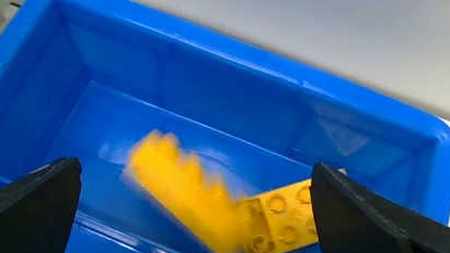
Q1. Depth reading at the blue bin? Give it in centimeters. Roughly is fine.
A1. Around 25 cm

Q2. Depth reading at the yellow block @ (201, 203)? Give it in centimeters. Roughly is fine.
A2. Around 20 cm

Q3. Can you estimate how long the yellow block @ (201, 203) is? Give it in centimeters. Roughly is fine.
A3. Around 7 cm

